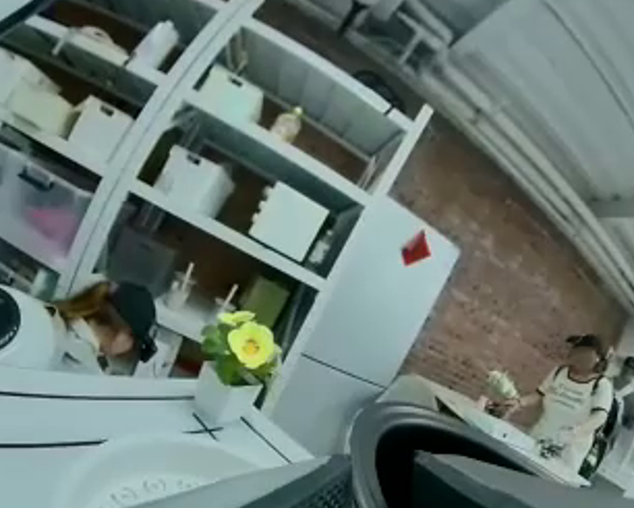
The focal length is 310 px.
In this picture, how far from the camera is pixel (280, 295)?
Answer:
approx. 1.57 meters
Work out which of pixel (251, 185) and pixel (210, 407) is closer to the camera.
Answer:
pixel (210, 407)
Which is the more faraway one, pixel (135, 92) or pixel (154, 262)?
Answer:
pixel (135, 92)
Verify: pixel (235, 239) has smaller depth from the camera than pixel (618, 166). (yes/no)
Answer:
yes
